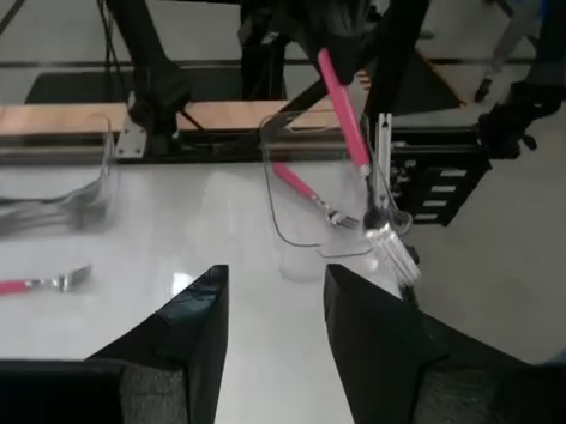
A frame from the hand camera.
How far ahead along the tool axis is the pink handle seen at (337, 91) from the TCP? [millimetres] Answer: 218 mm.
how much sideways and how much vertical for the gripper to target the pink handle seen at (337, 91)
[millimetres] Answer: Right: 66 mm, up: 46 mm.
